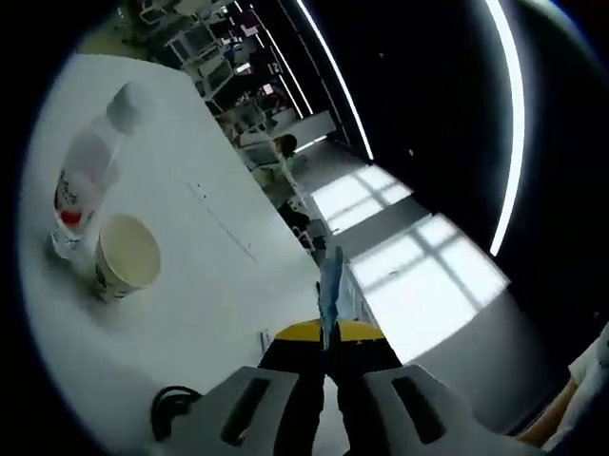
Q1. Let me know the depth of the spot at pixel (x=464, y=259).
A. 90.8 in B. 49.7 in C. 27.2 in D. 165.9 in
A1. A

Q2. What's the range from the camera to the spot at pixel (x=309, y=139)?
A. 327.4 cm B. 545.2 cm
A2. B

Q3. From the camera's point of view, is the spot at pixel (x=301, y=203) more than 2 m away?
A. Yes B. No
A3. A

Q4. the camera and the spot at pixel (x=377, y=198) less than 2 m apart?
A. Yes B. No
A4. B

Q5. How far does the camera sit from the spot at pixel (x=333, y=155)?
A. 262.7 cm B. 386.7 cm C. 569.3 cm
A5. C

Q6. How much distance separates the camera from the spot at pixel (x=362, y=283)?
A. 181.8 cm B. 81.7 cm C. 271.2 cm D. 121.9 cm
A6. C

